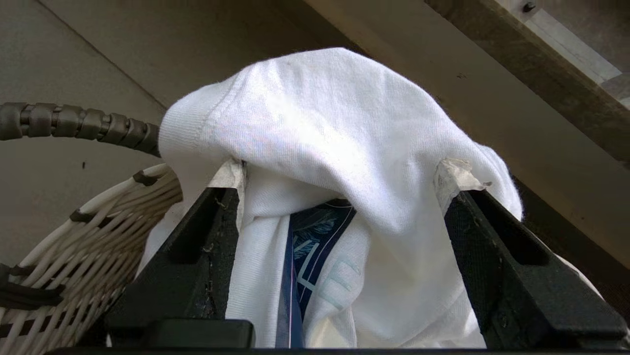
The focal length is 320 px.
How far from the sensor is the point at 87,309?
0.720ft

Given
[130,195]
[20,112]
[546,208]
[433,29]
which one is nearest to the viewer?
[20,112]

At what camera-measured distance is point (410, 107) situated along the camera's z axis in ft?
0.43

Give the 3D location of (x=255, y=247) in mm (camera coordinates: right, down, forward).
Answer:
(-23, 26, 121)

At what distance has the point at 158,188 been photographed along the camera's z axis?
0.18m

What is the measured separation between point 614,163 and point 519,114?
3.74 inches

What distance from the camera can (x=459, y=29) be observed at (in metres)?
0.29

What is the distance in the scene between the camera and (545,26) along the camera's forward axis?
0.25m

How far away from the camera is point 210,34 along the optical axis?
52.8cm

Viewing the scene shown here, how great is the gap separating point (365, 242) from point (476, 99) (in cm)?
32.3

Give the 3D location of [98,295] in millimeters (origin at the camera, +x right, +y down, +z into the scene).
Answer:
(-152, 81, 221)

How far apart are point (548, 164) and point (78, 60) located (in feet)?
2.28

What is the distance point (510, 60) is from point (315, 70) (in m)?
0.23

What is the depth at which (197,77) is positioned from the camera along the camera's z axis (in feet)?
1.71

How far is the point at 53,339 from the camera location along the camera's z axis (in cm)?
20.6

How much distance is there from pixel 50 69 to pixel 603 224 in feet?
2.71

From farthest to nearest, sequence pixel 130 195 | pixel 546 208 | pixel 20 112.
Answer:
1. pixel 546 208
2. pixel 130 195
3. pixel 20 112

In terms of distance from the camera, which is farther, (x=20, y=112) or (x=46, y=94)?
(x=46, y=94)

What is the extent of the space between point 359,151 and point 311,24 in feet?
1.44

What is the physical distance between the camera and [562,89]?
26.7cm

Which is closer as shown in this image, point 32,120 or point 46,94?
point 32,120

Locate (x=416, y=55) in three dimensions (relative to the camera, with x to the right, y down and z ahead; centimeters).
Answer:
(11.9, -14.6, 38.6)

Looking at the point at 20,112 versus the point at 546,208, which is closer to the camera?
the point at 20,112
